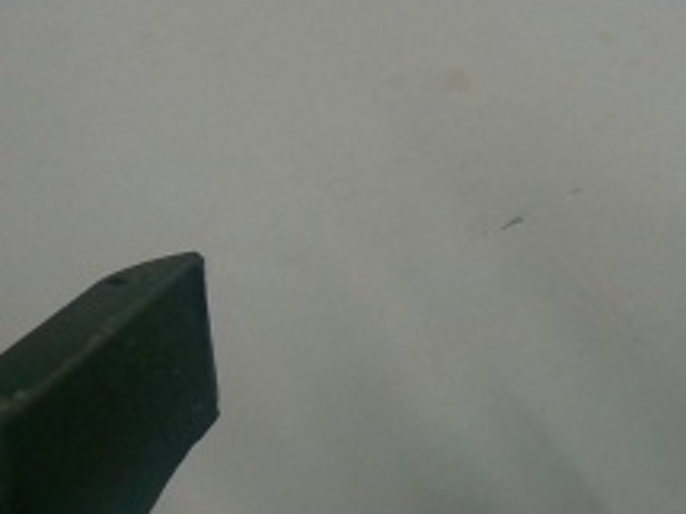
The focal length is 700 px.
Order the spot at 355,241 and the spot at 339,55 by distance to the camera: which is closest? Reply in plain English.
the spot at 355,241

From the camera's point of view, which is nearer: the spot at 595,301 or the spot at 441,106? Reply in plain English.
The spot at 595,301 is in front.

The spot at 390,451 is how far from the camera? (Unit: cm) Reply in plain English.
Depth: 15.7 centimeters.

